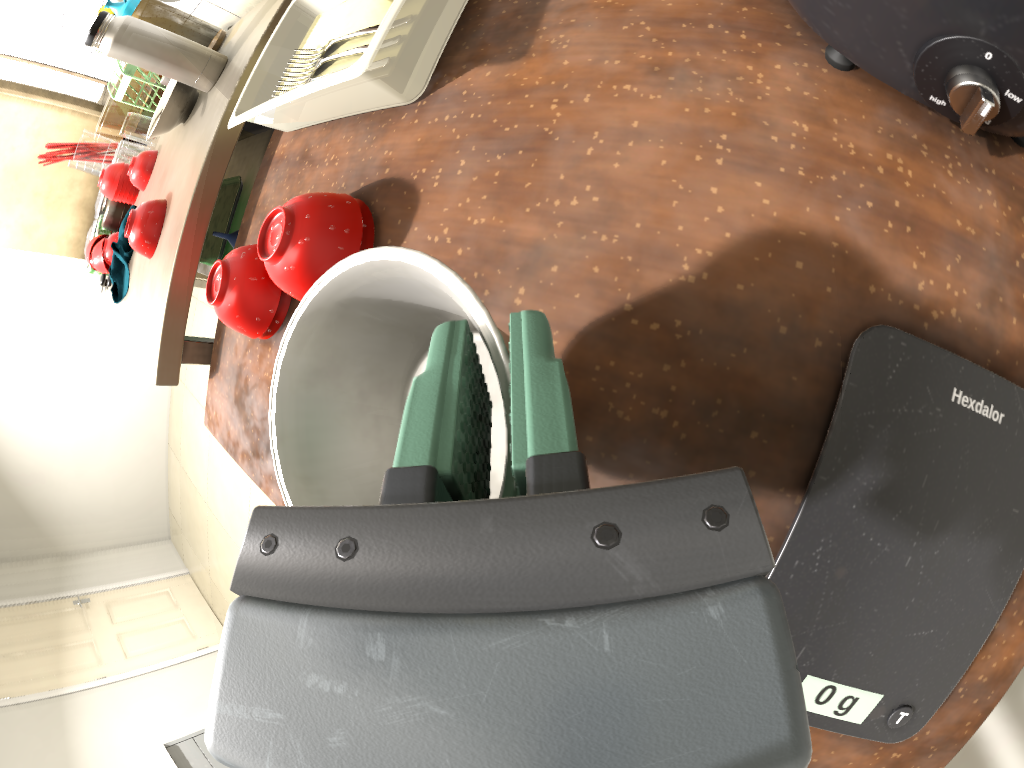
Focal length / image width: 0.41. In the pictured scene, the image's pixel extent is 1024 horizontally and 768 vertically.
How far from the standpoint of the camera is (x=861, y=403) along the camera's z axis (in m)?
0.150

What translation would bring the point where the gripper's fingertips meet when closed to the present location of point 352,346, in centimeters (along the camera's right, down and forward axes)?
(-7.2, -1.1, 5.8)

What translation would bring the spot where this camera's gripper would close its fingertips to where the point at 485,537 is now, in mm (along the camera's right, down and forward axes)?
(0, 31, -68)

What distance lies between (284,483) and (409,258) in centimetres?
11.7

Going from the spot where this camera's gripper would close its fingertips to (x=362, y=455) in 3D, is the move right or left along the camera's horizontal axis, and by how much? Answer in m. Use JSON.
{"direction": "left", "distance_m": 0.073}

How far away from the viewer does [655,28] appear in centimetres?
21.0

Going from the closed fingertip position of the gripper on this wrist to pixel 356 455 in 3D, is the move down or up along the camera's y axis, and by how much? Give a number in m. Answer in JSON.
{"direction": "down", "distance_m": 0.043}

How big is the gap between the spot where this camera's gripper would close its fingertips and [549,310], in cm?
12.6

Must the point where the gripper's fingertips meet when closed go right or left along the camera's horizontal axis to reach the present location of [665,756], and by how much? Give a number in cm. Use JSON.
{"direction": "right", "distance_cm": 2.3}

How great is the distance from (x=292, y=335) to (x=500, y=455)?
0.111 m

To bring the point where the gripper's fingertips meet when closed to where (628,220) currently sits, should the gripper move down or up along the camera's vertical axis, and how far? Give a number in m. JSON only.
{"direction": "up", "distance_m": 0.089}

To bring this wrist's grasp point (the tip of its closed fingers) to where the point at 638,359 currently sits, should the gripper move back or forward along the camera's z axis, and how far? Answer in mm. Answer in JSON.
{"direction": "forward", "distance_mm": 91}

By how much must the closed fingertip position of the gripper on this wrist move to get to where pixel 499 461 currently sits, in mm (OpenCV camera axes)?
(-2, 44, 68)

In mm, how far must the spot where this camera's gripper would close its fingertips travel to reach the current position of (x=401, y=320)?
79

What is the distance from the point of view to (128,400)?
2.166 metres

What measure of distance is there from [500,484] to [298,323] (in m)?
0.120

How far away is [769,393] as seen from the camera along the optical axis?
188 millimetres

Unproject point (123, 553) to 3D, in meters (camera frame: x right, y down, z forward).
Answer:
(-3.167, 1.382, 2.173)

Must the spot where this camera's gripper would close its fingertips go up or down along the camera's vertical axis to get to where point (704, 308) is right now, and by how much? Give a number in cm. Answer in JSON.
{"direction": "up", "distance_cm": 3.4}

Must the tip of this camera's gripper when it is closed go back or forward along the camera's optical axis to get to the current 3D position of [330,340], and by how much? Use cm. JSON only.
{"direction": "forward", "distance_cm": 4.8}
